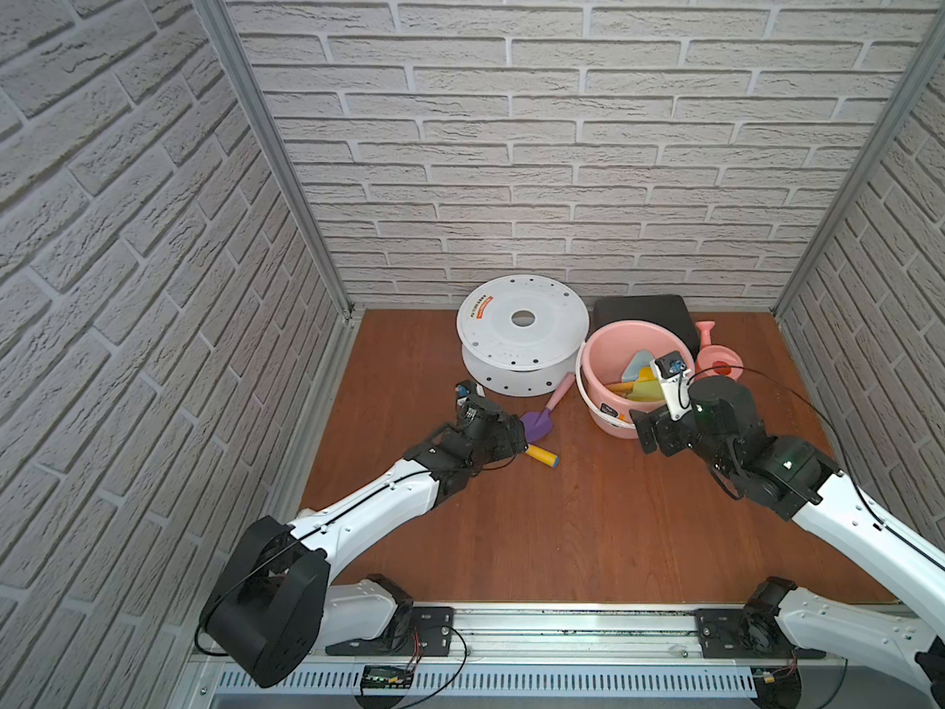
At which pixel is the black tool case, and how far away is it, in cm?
(675, 304), 117.7 cm
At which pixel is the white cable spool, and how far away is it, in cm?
(519, 336), 104.6 cm
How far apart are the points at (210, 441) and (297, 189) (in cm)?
54.7
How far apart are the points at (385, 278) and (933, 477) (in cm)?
122.7
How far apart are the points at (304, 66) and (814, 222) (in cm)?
110.6
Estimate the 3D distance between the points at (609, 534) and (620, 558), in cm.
4.5
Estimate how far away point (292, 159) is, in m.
0.94
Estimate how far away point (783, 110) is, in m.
0.87
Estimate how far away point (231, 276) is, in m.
0.81
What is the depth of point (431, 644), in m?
0.74
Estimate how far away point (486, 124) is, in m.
0.89
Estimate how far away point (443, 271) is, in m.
1.18
